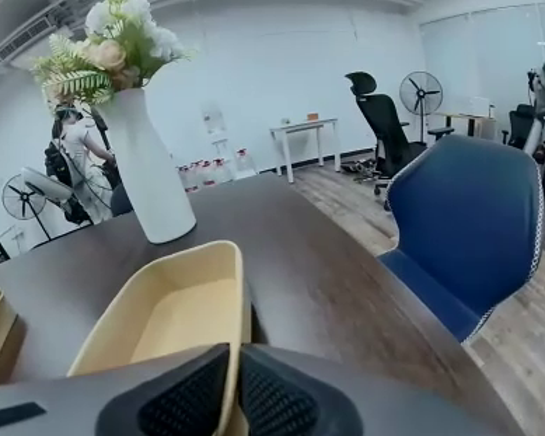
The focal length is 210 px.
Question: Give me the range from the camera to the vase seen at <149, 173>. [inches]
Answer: 10.5 inches

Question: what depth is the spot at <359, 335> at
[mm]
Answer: 140 millimeters

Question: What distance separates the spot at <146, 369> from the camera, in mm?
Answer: 61 millimeters

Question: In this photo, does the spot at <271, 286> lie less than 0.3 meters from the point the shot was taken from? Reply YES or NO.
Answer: YES

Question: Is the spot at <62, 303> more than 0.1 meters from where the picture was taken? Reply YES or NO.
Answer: YES

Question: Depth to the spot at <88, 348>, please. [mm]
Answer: 96 millimeters

